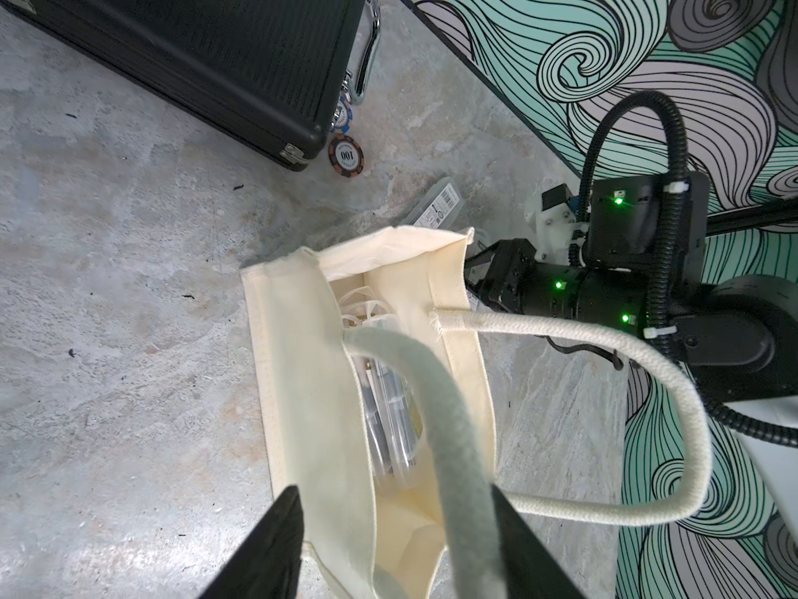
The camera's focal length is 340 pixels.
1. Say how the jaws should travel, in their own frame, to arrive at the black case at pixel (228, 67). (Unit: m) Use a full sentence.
The gripper-frame move from the fingertips to the black case at pixel (228, 67) is 0.116 m to the left, 0.122 m up and 0.224 m forward.
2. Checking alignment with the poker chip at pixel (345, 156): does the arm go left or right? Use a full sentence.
To center on the poker chip at pixel (345, 156), the arm must translate left.
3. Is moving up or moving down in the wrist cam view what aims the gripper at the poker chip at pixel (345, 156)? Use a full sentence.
In this camera frame, the fingers aim at the poker chip at pixel (345, 156) once they move up.
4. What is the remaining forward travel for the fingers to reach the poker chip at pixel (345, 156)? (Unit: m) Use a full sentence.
To be level with the poker chip at pixel (345, 156), the gripper must still advance 0.321 m.
